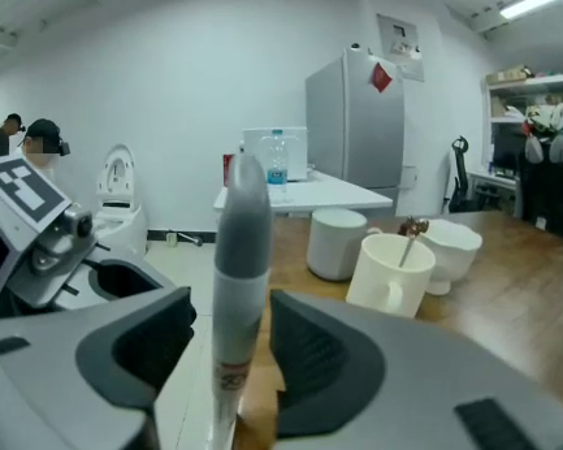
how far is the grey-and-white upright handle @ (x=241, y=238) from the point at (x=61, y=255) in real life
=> ~13.5 cm.
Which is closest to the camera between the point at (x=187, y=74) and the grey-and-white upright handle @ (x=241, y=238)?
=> The grey-and-white upright handle @ (x=241, y=238).
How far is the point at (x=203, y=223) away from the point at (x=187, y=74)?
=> ~137.3 cm.
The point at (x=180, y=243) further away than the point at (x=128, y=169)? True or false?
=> True.
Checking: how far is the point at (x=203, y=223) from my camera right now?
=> ~176.7 cm.
